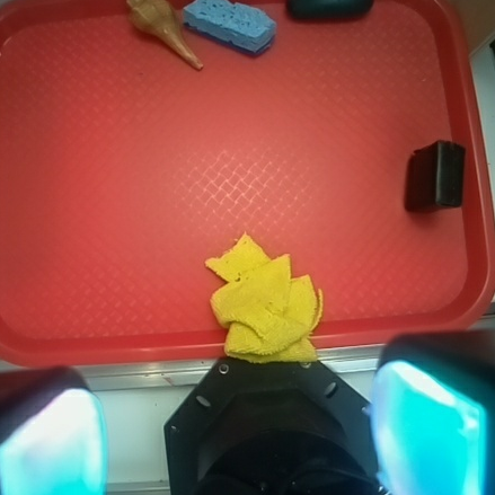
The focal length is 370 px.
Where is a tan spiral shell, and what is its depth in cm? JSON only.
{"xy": [161, 25], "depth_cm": 30.1}
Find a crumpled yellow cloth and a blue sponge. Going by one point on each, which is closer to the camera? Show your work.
Crumpled yellow cloth: pixel (266, 301), depth: about 25.8 cm
Blue sponge: pixel (229, 20), depth: about 30.0 cm
Compare the depths: 25.8 < 30.0
Closer: crumpled yellow cloth
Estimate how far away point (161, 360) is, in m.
0.279
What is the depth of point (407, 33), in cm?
32.3
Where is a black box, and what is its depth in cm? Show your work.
Location: (435, 177)
Opposite edges: (433, 210), (436, 141)
Apparent size = sqrt((436 - 433)^2 + (210 - 141)^2) = 69 px
Physical size: about 5.3 cm
Depth = focal length * physical size / apparent size = 370 * 5.3 / 69 = 28.4 cm
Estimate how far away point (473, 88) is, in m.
0.305
